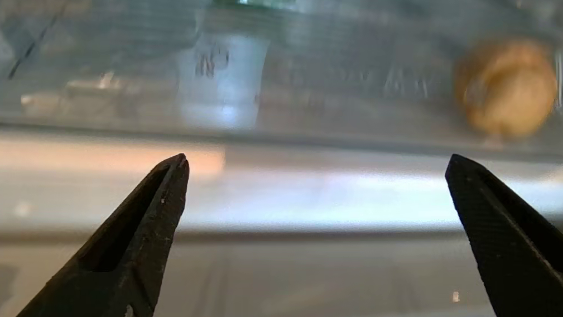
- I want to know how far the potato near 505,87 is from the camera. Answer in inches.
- Approximately 9.6 inches
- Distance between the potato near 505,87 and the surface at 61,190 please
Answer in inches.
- Approximately 11.1 inches
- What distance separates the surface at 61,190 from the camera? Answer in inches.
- Approximately 7.7 inches
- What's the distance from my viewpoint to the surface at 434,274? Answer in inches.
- Approximately 9.5 inches
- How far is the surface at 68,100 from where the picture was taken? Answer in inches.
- Approximately 7.4 inches
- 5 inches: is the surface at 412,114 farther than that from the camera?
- Yes
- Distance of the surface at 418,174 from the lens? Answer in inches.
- Approximately 9.5 inches
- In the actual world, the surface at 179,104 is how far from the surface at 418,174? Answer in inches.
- Approximately 6.2 inches
